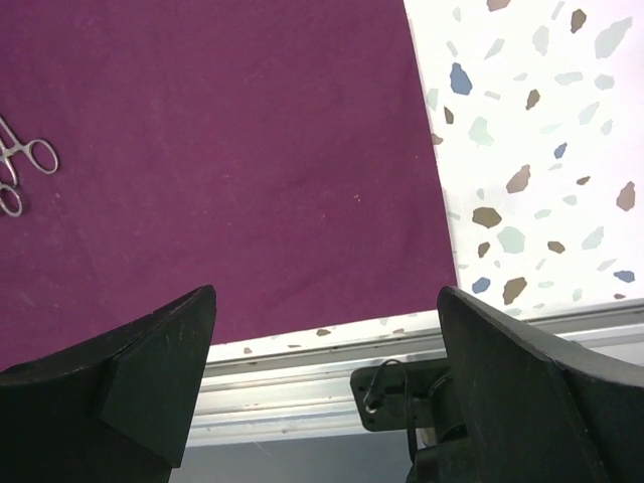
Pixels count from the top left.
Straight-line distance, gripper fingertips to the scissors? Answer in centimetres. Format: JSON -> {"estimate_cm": 31.6}
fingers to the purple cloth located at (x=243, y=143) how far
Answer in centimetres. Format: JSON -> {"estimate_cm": 18.8}
